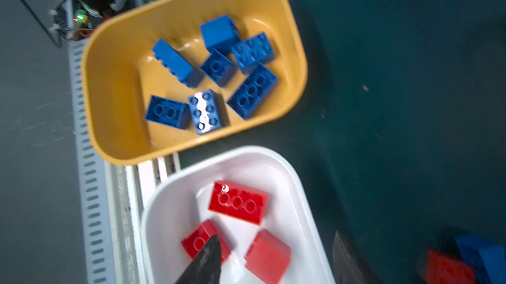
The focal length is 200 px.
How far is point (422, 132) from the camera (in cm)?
24.2
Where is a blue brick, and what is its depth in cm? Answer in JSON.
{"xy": [179, 67], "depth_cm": 25.4}
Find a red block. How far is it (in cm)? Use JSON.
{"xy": [268, 253], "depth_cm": 21.5}
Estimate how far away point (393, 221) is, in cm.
23.2
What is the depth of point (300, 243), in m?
0.24
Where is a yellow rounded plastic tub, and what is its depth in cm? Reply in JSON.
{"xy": [123, 73], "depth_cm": 27.8}
